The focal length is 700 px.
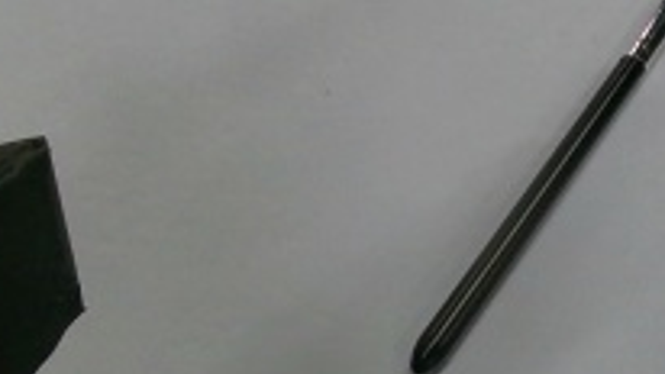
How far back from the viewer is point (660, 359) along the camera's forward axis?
0.498 ft

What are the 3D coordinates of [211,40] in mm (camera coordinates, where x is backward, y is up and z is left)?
(-194, 39, 32)

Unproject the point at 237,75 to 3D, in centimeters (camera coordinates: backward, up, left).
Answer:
(-18.8, 2.9, 2.5)

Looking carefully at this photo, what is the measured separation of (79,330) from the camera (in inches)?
6.12

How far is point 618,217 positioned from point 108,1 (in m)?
0.147

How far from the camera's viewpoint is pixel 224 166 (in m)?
0.175

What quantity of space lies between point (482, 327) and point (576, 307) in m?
0.023

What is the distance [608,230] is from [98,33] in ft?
0.467

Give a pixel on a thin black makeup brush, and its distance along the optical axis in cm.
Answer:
(563,172), 17.3 cm

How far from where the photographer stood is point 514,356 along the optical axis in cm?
15.3

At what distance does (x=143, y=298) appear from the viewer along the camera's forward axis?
0.522 ft

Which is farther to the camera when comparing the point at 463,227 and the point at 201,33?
the point at 201,33

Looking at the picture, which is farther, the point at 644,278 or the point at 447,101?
the point at 447,101

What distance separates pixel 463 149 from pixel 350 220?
0.115ft

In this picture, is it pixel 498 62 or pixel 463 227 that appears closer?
pixel 463 227

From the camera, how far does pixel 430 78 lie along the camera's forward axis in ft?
0.617

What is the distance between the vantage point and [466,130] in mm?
180

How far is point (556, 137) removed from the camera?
7.07 inches
